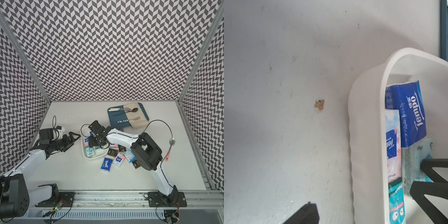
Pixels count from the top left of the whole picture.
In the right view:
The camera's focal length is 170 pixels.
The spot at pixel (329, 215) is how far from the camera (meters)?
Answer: Roughly 0.174 m.
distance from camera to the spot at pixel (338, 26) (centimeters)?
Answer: Roughly 17.3 cm from the viewpoint.
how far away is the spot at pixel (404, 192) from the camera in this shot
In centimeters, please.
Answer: Its depth is about 20.4 cm.
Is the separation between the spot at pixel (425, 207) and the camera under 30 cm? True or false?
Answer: True
